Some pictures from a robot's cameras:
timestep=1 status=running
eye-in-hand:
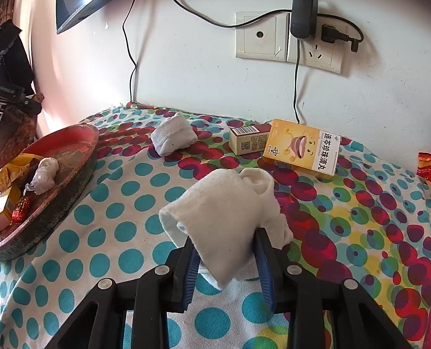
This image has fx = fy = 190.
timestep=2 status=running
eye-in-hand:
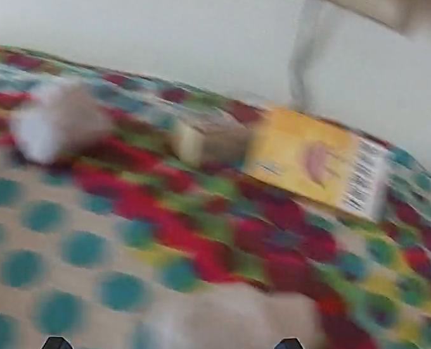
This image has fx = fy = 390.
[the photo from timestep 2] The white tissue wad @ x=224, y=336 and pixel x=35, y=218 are 13 centimetres apart.
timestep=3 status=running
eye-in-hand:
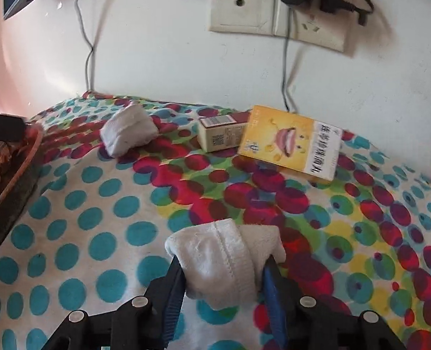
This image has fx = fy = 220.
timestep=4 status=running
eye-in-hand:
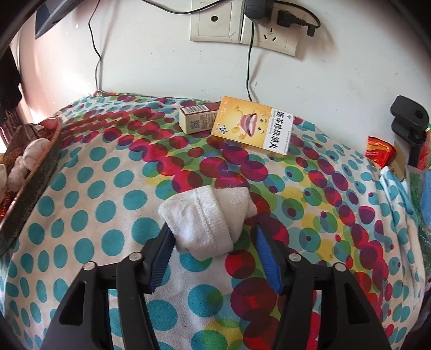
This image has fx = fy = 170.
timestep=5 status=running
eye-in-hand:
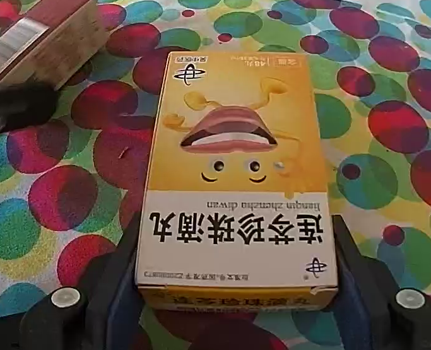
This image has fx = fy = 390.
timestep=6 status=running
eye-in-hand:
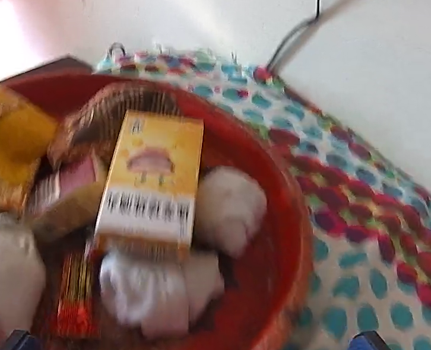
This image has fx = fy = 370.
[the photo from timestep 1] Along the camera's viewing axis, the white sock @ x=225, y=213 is 11 centimetres out.
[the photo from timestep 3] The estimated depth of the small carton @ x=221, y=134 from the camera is 23 centimetres.
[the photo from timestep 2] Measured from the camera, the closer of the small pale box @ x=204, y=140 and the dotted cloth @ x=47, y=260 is the dotted cloth.
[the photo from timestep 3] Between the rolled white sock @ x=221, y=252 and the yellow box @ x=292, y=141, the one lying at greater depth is the yellow box.
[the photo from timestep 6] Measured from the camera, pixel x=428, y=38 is 34 centimetres away.
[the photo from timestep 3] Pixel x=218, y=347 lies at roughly 10 centimetres from the camera.
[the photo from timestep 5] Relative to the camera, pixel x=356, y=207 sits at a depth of 14 centimetres.
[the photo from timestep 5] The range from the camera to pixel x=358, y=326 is 8 centimetres.
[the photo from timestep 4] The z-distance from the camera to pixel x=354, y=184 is 18 centimetres.
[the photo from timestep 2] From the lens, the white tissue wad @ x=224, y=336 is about 16 centimetres away.
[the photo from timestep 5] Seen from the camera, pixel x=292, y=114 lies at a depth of 12 centimetres.
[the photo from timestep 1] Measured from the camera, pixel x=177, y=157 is 27 centimetres away.
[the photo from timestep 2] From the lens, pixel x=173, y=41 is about 36 centimetres away.
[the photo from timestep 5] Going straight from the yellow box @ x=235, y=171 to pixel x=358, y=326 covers 5 centimetres.
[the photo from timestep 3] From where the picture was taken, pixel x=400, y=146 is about 23 centimetres away.
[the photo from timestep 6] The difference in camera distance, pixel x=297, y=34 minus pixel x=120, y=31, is -21 centimetres.
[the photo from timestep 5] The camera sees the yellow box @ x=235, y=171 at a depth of 11 centimetres.
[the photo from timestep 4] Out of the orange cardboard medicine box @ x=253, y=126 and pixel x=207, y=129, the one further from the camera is pixel x=207, y=129.
